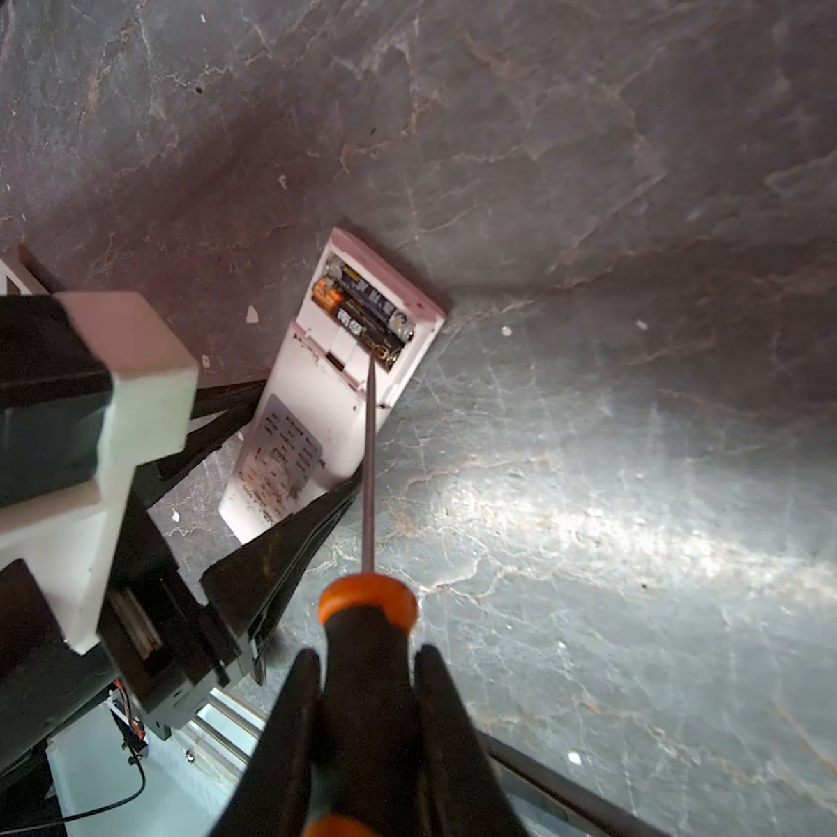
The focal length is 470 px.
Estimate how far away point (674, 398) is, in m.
0.13
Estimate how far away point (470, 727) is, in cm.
7.2
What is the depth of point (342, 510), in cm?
20.5
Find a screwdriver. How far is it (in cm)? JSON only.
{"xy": [365, 757], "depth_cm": 6.9}
